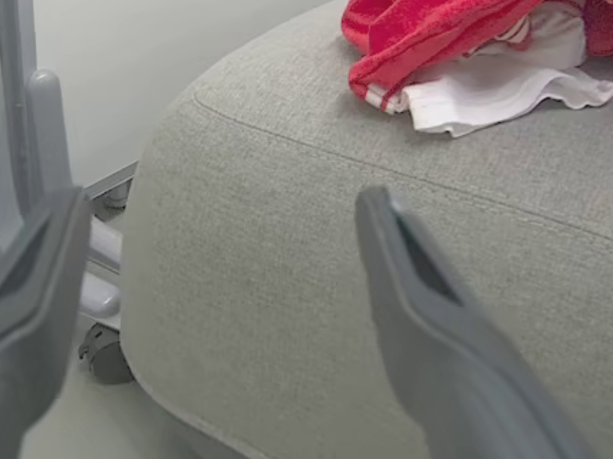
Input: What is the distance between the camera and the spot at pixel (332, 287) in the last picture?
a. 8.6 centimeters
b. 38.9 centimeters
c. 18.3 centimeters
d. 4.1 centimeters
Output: b. 38.9 centimeters
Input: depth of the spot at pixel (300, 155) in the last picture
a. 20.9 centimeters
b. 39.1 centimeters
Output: b. 39.1 centimeters
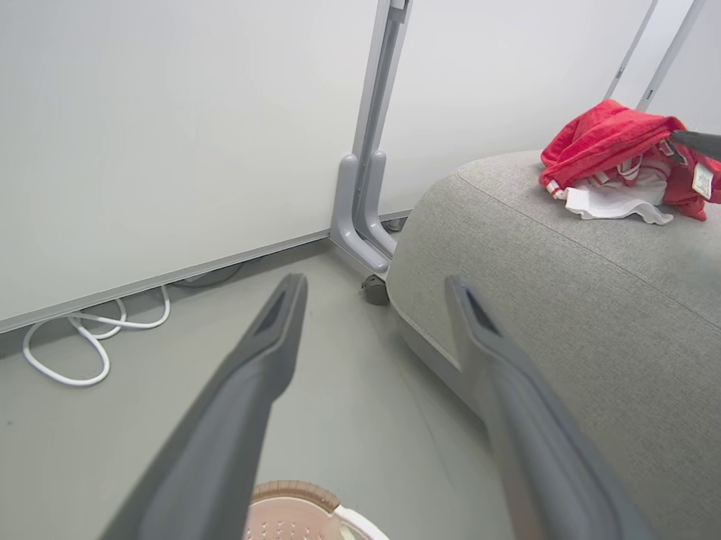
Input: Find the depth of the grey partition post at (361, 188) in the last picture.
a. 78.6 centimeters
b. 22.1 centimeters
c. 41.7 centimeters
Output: a. 78.6 centimeters
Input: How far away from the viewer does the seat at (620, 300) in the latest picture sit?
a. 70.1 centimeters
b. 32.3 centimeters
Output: b. 32.3 centimeters
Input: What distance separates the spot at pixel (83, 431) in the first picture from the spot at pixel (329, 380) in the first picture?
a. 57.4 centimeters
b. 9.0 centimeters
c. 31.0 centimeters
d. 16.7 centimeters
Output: c. 31.0 centimeters
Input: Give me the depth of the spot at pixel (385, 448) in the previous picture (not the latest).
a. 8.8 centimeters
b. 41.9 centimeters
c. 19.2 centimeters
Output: b. 41.9 centimeters
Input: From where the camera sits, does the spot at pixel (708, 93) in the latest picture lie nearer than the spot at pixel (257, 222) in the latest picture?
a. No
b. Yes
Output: a. No
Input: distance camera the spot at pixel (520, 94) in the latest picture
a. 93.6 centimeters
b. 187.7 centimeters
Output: a. 93.6 centimeters
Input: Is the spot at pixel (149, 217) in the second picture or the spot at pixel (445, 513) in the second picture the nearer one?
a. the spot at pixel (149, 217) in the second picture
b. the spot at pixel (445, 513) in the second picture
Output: b. the spot at pixel (445, 513) in the second picture
